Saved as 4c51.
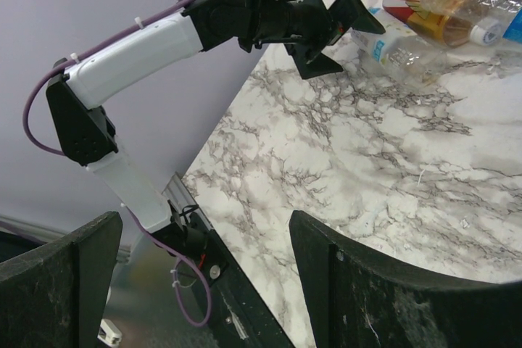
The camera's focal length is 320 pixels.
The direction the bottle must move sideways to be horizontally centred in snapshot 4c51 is left.
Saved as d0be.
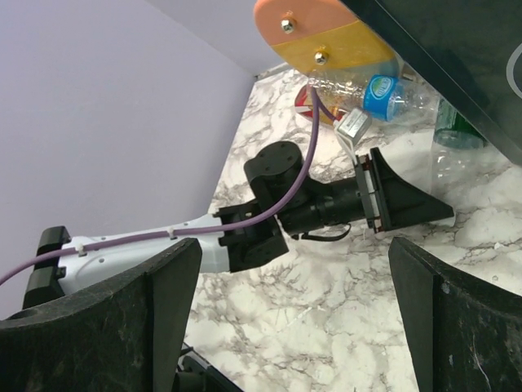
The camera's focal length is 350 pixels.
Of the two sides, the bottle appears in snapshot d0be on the right.
